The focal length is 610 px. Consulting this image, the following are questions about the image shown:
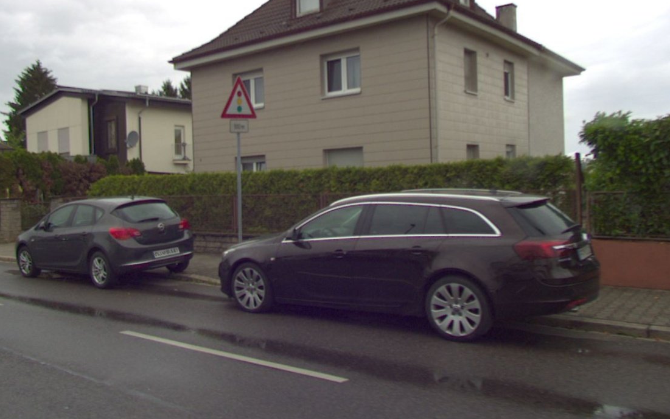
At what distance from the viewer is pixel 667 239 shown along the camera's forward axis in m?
8.67

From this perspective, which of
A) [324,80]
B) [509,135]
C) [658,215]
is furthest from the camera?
[509,135]

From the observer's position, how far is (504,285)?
6.01m

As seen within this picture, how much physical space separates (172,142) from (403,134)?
21.4 m

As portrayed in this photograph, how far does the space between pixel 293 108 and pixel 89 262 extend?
34.9ft

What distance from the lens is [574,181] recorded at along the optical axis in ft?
32.3

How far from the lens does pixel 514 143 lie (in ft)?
72.5

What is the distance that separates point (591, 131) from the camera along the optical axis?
878cm

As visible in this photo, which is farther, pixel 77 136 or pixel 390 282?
pixel 77 136

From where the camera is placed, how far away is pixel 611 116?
9034 millimetres

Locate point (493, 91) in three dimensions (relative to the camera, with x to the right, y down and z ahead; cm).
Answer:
(512, -376, 2048)

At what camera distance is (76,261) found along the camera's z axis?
10.1 m

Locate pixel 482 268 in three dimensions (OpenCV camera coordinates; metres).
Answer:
(1.43, 0.57, 6.22)

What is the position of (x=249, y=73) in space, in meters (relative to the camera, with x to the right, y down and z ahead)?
(-2.99, -4.58, 20.70)

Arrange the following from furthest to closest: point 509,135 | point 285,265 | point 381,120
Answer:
point 509,135 > point 381,120 > point 285,265

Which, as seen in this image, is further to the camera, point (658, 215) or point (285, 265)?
point (658, 215)

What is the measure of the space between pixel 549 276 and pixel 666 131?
3429 millimetres

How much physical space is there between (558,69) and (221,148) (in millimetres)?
14854

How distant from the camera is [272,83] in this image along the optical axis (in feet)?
65.4

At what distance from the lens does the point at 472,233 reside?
250 inches

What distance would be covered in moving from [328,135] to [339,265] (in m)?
11.9

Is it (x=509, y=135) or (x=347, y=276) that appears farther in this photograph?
(x=509, y=135)

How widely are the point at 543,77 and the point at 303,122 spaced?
38.0 feet
